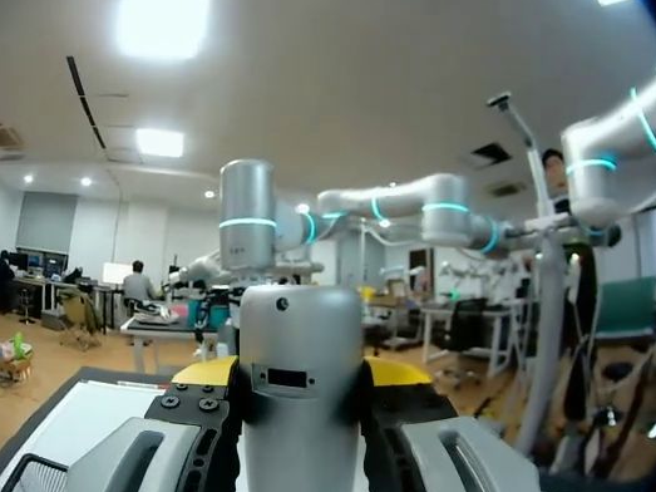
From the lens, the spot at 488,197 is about 4214 millimeters away.
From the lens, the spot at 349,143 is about 2942 millimeters away.
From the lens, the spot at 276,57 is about 1601 millimeters away.
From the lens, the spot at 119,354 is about 2316 millimeters away.
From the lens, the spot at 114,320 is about 3343 millimeters away.
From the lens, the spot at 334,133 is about 2738 millimeters away.
